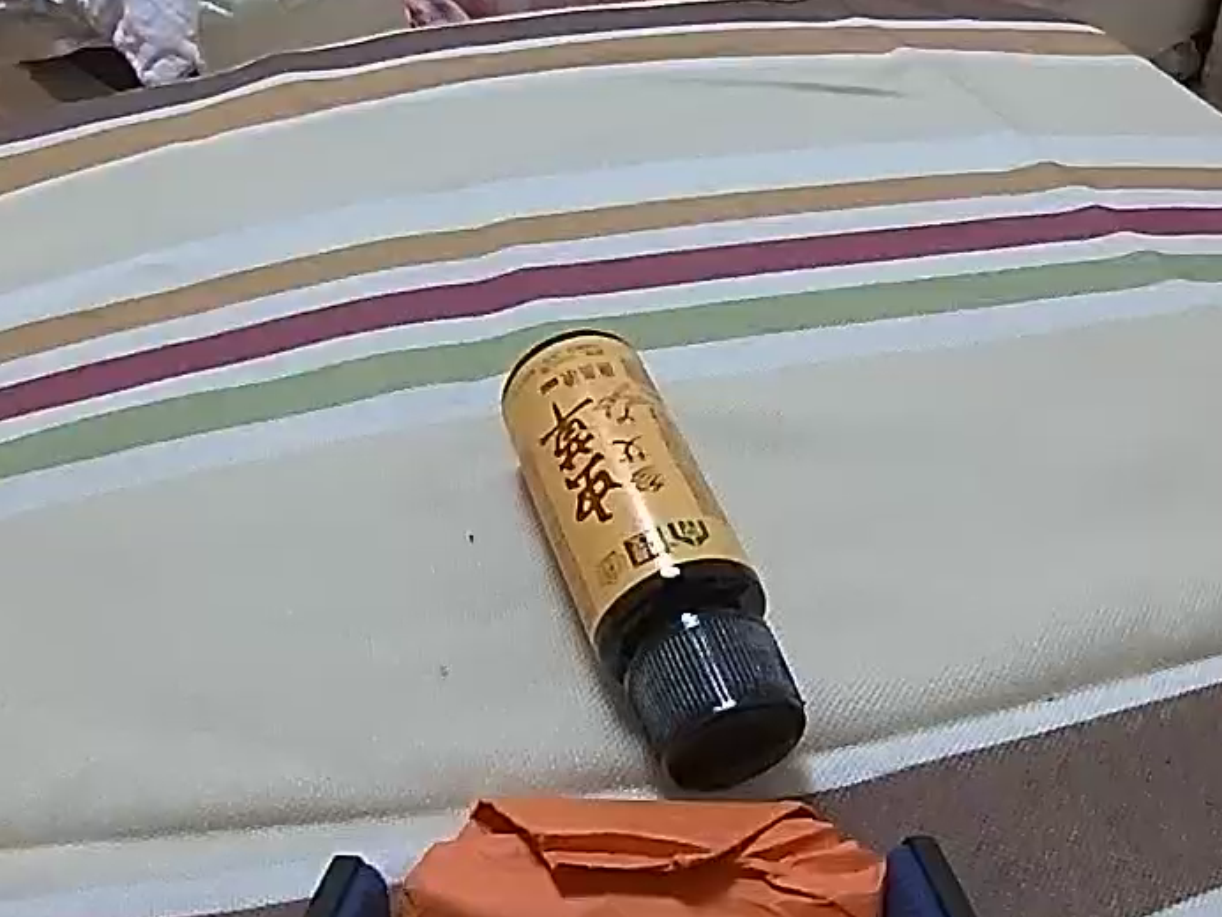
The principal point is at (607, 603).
What is the position of the yellow-labelled bottle in millimeters, measured from the camera along the axes x right, y up, z backward?
(1, 10, -138)
